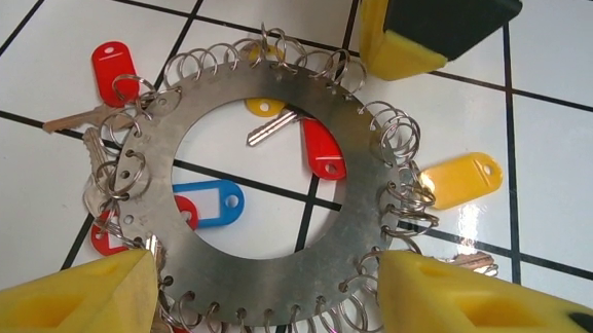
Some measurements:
Query: Direction check: does moving the red-tagged key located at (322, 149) to the blue tag located at (230, 195) mean going left or right in the image?
(1) left
(2) right
Result: 1
Query: Given that the red-tagged key won't move, must the yellow tag located at (471, 176) go left or right to reach it?
(1) right
(2) left
Result: 2
